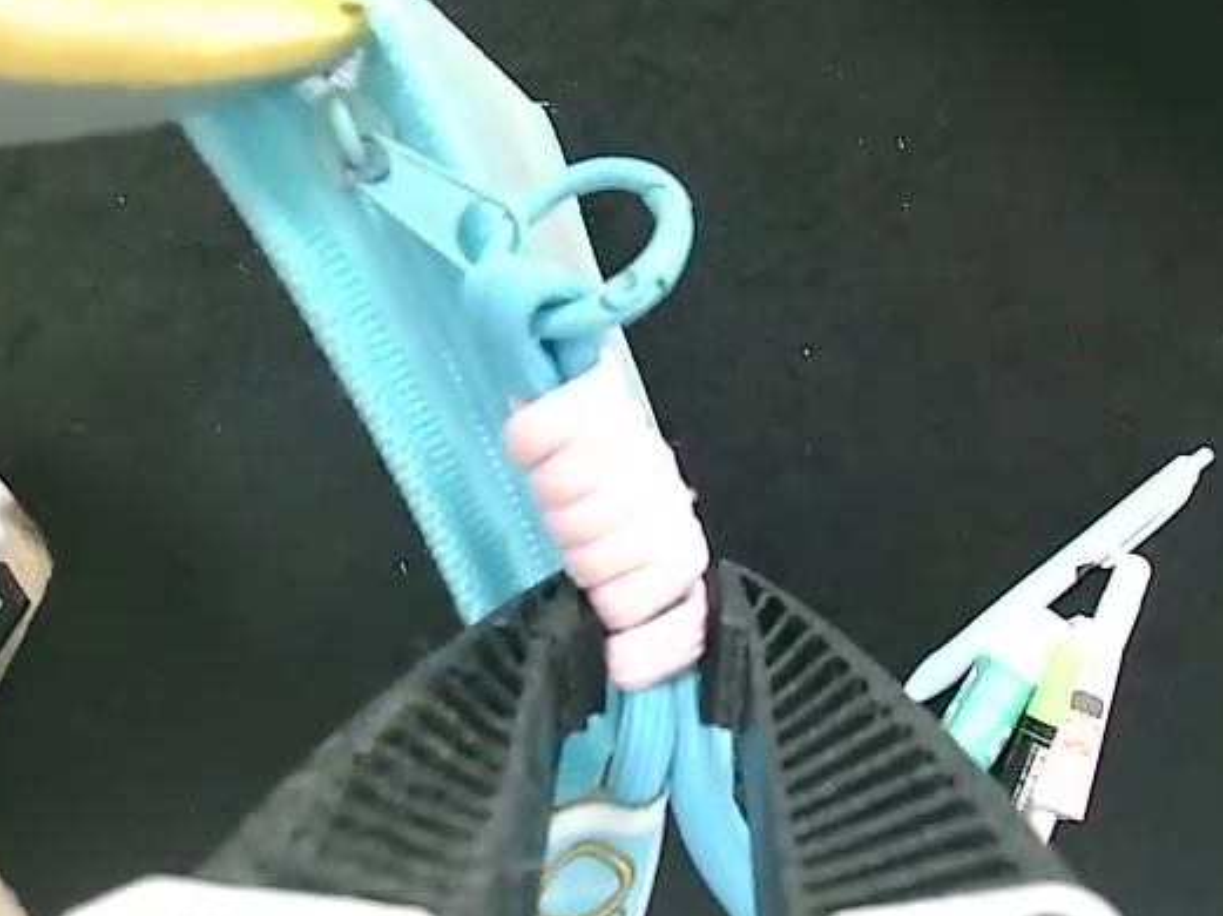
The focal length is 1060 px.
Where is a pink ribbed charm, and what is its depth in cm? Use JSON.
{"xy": [611, 489], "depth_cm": 12.0}
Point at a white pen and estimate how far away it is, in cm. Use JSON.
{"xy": [1142, 513], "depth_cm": 36.0}
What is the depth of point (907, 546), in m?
0.343
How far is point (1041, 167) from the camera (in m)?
0.382
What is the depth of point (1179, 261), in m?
0.385
